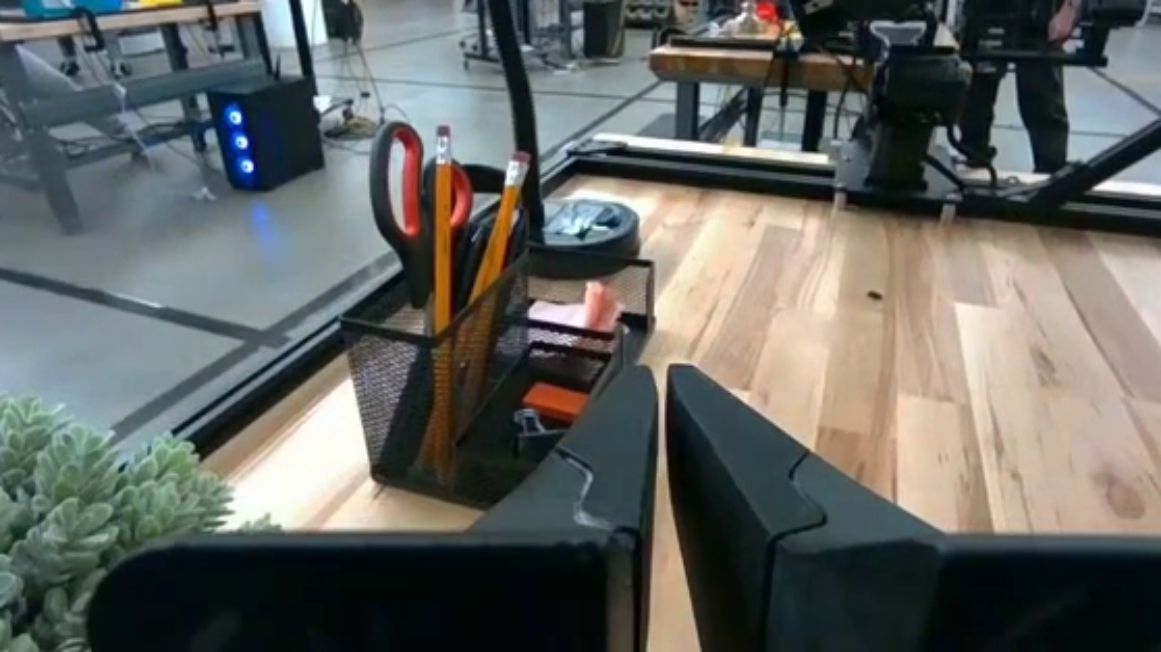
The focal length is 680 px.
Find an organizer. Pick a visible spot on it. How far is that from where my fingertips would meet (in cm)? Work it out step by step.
Where the fingertips would meet: pixel (673, 401), depth ≈ 11.0 cm
Organizer: pixel (443, 383), depth ≈ 32.4 cm
Forward = object depth - fingertip depth = 32.4 - 11.0 = 21.4 cm
Right of the fingertips ≈ -9.1 cm
Down from the fingertips ≈ 2.9 cm
Straight-line distance = sqrt(forward^2 + right^2 + down^2) = sqrt(21.4^2 + (-9.1)^2 + 2.9^2) = 23.4 cm
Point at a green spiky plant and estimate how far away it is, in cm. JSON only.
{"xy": [50, 509], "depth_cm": 17.4}
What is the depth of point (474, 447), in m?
0.351
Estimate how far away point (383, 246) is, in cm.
281.1
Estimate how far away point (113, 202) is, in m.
3.266
